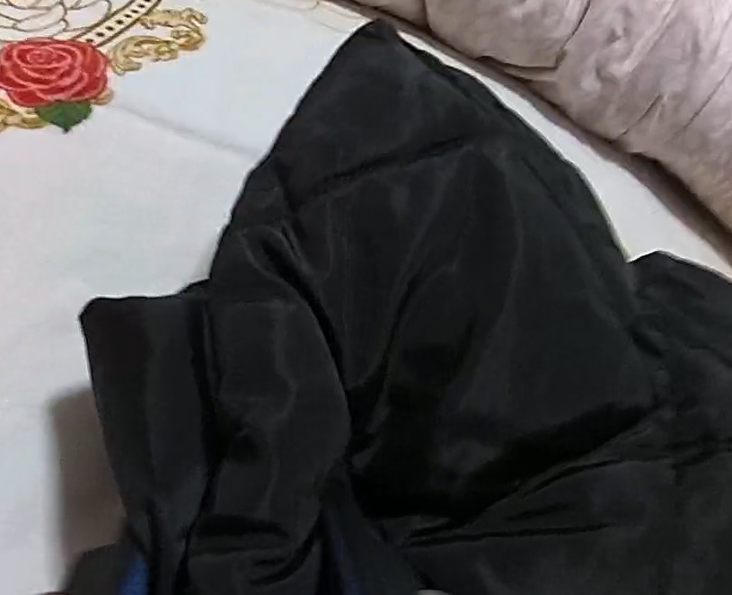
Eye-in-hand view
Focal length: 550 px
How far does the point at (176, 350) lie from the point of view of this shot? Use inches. About 4.6 in.
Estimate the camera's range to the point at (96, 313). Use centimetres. About 12.0 cm.
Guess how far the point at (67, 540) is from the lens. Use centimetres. About 12.8 cm.
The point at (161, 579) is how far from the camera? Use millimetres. About 89 mm.
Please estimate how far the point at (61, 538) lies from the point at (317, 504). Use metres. About 0.081 m.
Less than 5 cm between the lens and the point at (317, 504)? No.
